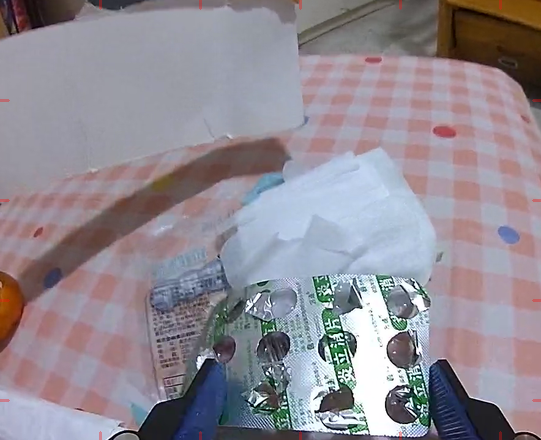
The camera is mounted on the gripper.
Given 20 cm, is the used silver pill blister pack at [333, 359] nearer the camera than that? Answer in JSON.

{"answer": true}

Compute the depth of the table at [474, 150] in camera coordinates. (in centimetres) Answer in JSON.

{"answer_cm": 20.1}

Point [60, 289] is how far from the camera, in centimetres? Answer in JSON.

{"answer_cm": 19.3}

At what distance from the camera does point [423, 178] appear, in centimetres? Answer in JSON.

{"answer_cm": 19.1}

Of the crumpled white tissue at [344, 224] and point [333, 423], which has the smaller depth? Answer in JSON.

{"answer": "point [333, 423]"}

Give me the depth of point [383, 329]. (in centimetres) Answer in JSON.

{"answer_cm": 11.2}

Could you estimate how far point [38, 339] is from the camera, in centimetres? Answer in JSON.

{"answer_cm": 17.1}

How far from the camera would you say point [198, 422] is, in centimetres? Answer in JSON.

{"answer_cm": 8.6}

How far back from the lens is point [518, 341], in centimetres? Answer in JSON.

{"answer_cm": 11.8}

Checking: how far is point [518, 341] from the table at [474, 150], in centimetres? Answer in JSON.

{"answer_cm": 12.5}

